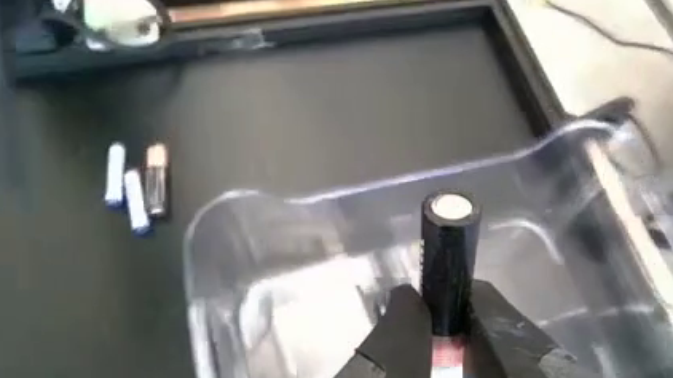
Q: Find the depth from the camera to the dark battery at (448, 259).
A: 3.5 inches
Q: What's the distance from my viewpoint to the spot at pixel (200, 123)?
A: 15.9 inches
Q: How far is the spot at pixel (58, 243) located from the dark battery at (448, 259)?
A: 13.0 inches
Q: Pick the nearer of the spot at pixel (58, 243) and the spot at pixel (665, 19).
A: the spot at pixel (58, 243)
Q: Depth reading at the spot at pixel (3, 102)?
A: 6.6 inches
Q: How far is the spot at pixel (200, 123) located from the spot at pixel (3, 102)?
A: 9.4 inches
